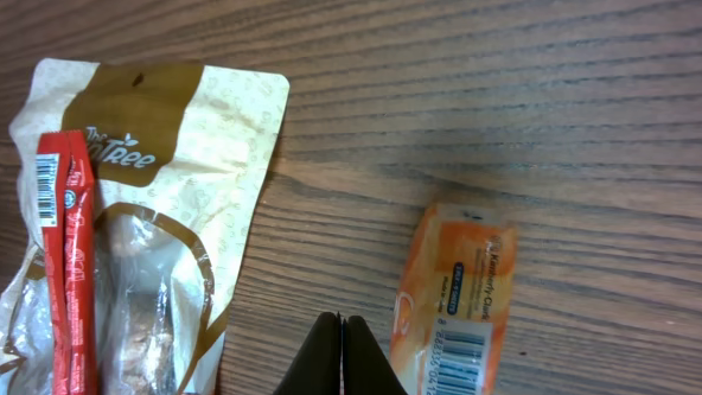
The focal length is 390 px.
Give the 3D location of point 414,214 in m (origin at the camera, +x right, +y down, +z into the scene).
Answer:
(0.026, 0.007, 0.159)

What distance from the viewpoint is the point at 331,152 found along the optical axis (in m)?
0.17

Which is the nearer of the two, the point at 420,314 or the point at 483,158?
the point at 420,314

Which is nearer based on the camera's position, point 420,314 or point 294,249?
point 420,314

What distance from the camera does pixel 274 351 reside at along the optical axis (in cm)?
17.9

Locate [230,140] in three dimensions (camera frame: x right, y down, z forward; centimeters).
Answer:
(-5.3, -2.5, 16.7)

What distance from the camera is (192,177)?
163 millimetres

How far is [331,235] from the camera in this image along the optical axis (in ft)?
0.55

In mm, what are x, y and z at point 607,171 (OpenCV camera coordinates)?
(92, -9, 139)

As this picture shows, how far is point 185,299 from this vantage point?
0.565 ft

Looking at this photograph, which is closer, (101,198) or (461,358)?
(461,358)

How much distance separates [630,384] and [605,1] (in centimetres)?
13.8

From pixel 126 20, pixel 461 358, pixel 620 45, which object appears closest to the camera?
pixel 461 358

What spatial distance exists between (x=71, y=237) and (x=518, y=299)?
187mm

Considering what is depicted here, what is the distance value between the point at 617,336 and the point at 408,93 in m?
0.12

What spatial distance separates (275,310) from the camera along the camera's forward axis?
0.584 feet

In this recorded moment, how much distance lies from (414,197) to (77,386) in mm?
166

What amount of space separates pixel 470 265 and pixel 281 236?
0.10 metres

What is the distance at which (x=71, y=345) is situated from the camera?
6.48 inches

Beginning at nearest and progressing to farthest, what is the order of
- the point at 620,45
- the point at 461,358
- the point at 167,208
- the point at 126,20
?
the point at 461,358 < the point at 620,45 < the point at 167,208 < the point at 126,20

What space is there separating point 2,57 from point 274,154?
0.19 metres

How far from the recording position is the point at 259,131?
6.65 inches

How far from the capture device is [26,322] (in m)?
0.20
